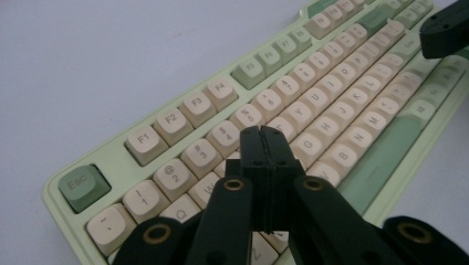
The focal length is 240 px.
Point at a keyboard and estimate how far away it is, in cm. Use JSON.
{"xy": [337, 83], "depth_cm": 17.3}
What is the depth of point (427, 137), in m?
0.161
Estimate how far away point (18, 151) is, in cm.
16.8
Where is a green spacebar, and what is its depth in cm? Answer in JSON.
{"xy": [366, 178], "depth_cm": 13.7}
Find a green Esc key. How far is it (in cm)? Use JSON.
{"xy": [83, 186], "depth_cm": 11.8}
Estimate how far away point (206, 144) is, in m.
0.137
